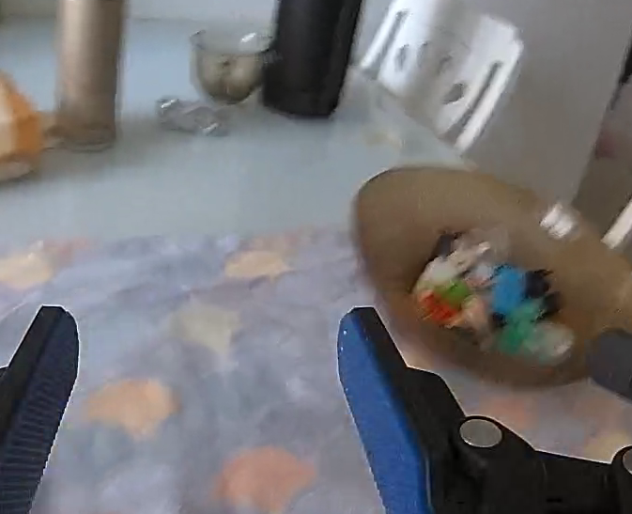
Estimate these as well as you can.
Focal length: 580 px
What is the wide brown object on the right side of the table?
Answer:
A bowl
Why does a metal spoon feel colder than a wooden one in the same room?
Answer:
Metal conducts heat away from your hand faster than wood does.
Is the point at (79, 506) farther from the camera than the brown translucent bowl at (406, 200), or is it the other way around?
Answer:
brown translucent bowl at (406, 200)
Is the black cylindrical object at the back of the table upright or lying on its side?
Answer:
Upright
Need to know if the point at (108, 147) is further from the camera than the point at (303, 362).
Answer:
yes
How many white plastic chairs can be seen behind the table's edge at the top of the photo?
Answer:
One
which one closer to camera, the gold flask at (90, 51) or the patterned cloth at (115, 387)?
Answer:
patterned cloth
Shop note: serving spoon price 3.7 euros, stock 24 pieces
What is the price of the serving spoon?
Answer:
3.7 euros
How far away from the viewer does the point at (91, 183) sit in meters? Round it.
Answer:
0.52
